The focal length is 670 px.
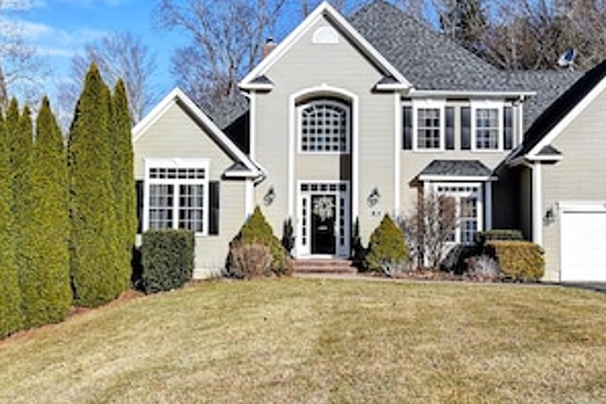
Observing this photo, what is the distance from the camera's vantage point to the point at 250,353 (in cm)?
828

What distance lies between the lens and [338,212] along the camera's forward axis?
63.8 feet

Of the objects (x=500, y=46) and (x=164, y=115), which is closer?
(x=164, y=115)

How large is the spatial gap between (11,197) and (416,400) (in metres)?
9.18

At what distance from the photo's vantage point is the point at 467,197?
1910 cm

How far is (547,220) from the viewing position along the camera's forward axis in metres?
17.4

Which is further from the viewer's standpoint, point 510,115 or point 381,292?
point 510,115

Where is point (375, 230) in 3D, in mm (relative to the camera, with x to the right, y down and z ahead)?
(1920, 744, 17768)

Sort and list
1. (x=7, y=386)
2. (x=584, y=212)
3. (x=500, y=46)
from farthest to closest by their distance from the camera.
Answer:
(x=500, y=46)
(x=584, y=212)
(x=7, y=386)

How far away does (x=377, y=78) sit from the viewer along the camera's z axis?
18.9 m

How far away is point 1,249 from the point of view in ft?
38.4

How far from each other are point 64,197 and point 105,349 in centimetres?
459

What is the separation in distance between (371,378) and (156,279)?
9165 mm

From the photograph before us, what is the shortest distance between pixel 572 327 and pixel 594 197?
31.8 ft

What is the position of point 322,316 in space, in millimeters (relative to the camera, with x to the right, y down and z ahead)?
(299, 1745, 10333)

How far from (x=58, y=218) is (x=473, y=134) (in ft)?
39.1

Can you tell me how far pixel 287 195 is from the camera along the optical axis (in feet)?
62.2

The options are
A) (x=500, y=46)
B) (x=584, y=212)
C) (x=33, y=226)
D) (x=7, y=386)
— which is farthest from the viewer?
(x=500, y=46)

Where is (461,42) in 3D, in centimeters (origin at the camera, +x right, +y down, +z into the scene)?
(895, -903, 3765)

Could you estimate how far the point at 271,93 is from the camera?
1896 centimetres

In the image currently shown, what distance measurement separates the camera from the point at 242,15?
3795cm

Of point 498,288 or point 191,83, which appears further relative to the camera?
point 191,83

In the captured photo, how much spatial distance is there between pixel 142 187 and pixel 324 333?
10.4 m
